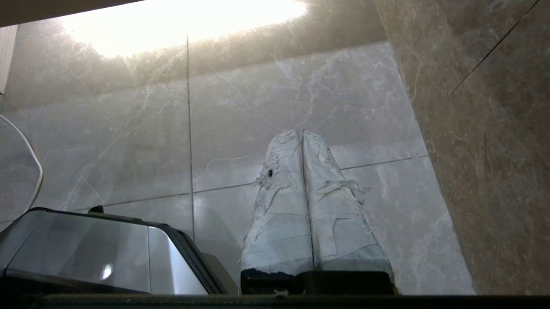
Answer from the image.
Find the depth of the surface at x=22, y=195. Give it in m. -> About 0.695 m from the camera.
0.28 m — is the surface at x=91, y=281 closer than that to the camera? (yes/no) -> No
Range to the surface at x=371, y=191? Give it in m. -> Close to 0.616 m.
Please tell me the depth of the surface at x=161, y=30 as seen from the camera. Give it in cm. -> Somewhere near 83.2 cm.
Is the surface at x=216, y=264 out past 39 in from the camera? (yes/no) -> No
